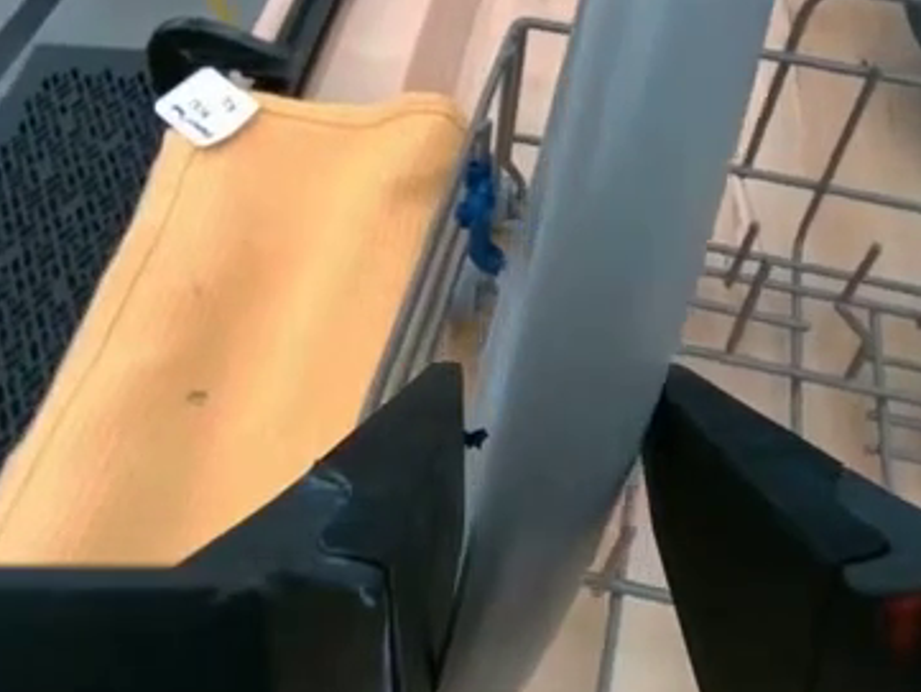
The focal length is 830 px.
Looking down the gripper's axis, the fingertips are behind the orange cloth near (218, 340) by 20.7 centimetres.
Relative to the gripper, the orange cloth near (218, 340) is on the left.
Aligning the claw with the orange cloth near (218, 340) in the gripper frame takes 12.1 centimetres to the left and 9.0 centimetres down.
